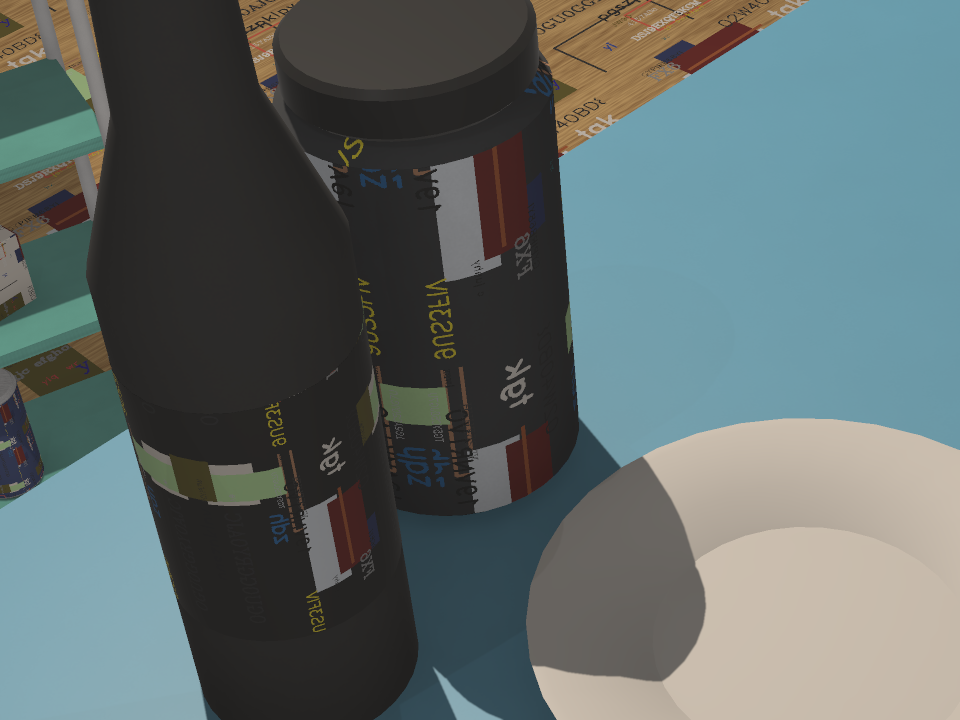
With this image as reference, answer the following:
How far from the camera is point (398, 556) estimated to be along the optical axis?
0.487m

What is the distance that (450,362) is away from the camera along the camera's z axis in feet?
1.675

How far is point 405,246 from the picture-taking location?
1.593 ft

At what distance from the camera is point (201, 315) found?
0.406 metres

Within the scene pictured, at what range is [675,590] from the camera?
0.520 m

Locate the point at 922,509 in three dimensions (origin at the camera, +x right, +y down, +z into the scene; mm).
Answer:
(122, 41, 526)

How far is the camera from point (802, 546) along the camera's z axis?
0.528 metres

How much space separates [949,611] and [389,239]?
0.582ft

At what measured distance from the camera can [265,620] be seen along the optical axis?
466mm

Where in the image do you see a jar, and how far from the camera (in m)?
[446,232], 0.484 m

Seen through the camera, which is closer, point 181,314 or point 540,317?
point 181,314

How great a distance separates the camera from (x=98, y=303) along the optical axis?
419 millimetres

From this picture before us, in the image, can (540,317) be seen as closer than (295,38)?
No

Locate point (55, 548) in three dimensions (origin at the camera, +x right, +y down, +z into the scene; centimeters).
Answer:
(-12.4, 5.5, 56.0)

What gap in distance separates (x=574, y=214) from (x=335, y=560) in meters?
0.237

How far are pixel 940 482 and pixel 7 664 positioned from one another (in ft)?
0.862

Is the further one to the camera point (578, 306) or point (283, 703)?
point (578, 306)

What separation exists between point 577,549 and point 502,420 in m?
0.041
